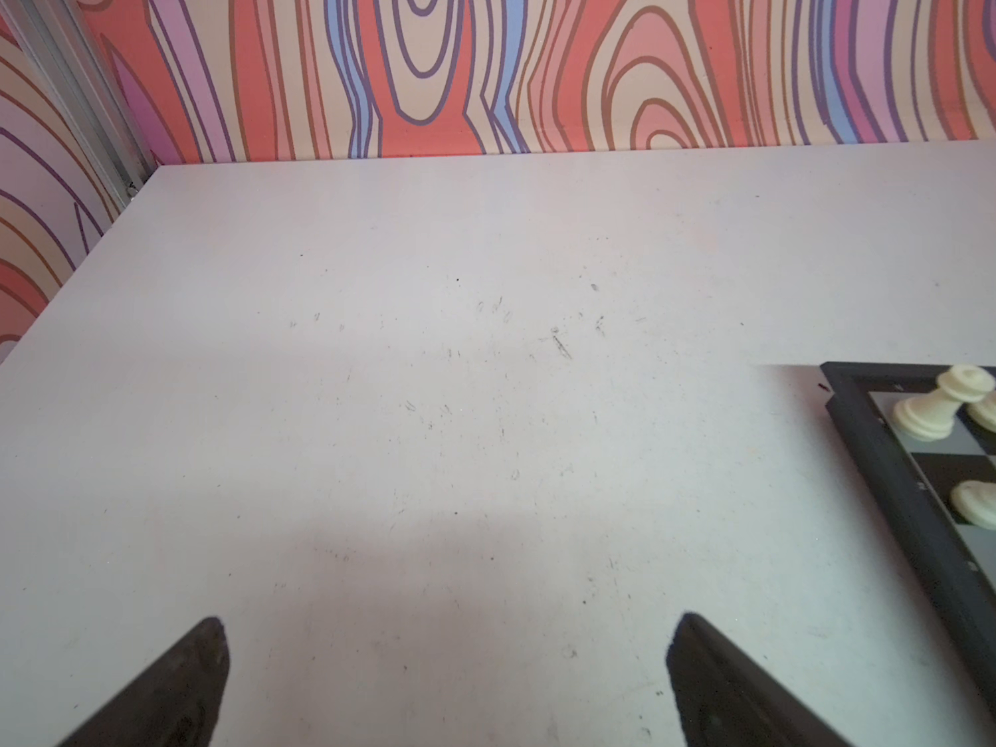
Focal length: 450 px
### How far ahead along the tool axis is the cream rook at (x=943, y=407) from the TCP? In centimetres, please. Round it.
8

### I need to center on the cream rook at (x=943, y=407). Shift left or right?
right

